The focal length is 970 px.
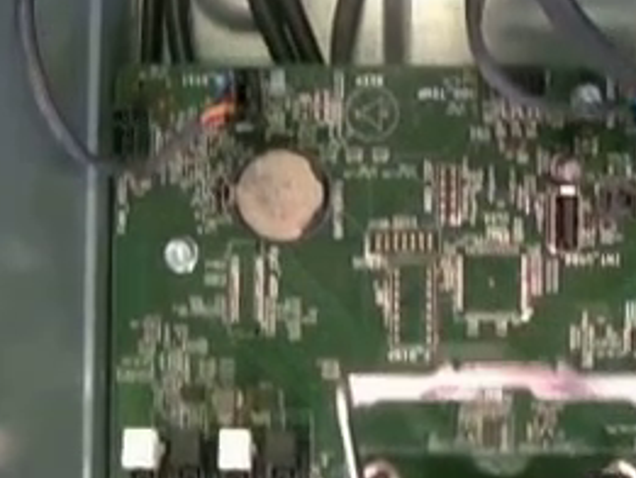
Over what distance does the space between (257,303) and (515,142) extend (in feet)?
0.232

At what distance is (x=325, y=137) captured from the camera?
0.749ft

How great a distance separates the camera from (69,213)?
0.222 metres

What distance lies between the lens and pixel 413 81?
0.224 meters

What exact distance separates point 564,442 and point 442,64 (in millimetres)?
95

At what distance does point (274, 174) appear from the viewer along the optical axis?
225 millimetres

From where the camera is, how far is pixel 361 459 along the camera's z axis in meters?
0.232

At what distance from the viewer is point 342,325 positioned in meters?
0.231

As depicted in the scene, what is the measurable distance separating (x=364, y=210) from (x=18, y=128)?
0.249ft

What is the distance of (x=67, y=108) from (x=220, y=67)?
0.035m

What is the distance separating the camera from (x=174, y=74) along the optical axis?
0.767 feet

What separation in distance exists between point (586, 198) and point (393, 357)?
0.190 feet

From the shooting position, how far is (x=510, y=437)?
22.6 centimetres

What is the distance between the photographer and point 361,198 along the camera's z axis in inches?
8.97

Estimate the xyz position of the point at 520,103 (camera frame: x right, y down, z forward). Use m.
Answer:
(0.046, -0.031, 0.215)

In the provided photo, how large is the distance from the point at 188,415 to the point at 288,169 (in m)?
0.062

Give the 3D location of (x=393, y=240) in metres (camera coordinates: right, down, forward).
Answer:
(0.018, 0.000, 0.227)

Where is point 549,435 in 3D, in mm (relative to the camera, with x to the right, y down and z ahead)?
(54, 46, 225)
